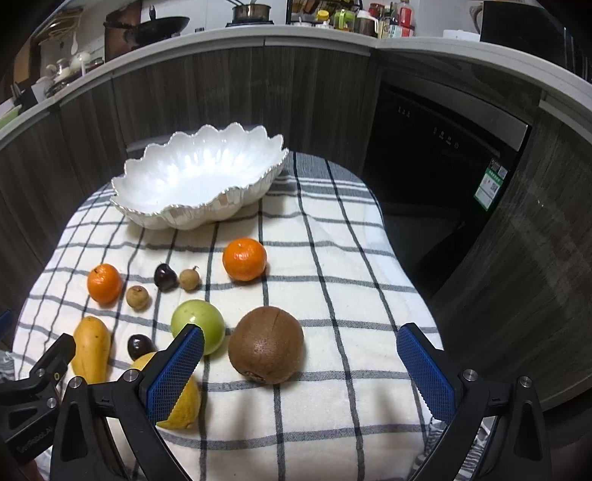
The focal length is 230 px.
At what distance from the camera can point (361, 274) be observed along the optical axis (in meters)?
0.257

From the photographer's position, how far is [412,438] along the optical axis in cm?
12.5

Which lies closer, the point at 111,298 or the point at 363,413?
the point at 363,413

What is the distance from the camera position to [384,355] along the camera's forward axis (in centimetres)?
18.7

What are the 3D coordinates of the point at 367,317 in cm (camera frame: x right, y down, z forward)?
(7.2, 7.6, 21.7)

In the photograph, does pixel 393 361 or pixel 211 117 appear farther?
pixel 211 117

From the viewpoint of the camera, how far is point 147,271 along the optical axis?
0.244 metres

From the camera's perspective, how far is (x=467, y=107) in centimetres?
30.3

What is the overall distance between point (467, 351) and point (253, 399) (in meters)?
0.415

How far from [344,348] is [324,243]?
0.135 m

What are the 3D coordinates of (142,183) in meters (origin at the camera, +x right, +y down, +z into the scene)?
(-0.272, -0.105, 0.340)

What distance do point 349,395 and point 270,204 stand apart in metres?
0.271

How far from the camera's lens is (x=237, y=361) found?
0.149m

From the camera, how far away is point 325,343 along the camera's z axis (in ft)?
0.644

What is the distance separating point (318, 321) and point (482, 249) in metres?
0.335

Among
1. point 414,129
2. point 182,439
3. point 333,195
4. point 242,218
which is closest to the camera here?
point 182,439

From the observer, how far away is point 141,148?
2.487 ft

